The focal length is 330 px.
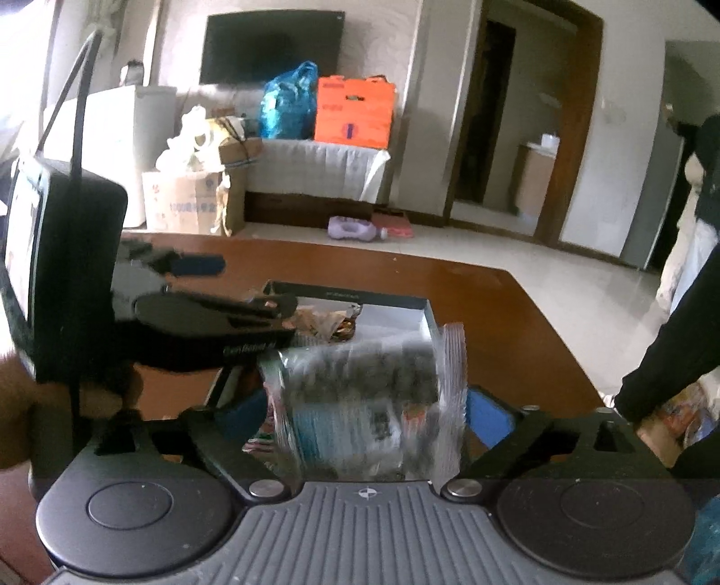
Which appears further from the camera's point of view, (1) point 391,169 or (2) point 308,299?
(1) point 391,169

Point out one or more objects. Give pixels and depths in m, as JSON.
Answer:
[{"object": "grey box", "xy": [347, 295], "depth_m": 0.350}]

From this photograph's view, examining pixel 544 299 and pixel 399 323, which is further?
pixel 544 299

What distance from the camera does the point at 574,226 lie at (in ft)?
7.818

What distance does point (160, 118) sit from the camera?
5.218ft

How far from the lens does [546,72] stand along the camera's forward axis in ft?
8.622

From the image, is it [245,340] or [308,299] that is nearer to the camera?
[245,340]

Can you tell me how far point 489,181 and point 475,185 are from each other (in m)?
0.181

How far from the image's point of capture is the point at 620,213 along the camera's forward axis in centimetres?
227.5

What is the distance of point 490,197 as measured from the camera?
3.490 metres

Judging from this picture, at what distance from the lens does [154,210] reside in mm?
1454

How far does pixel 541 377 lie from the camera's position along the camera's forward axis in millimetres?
330

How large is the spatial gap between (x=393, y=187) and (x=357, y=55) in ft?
3.235

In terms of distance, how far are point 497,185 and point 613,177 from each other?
57.66 inches

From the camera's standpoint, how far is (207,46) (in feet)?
5.012

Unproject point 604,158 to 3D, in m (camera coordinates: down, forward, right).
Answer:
(-1.232, 2.042, 1.962)

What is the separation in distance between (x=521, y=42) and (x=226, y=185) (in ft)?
11.343

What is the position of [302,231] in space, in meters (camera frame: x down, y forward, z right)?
(-0.443, 1.881, -0.374)
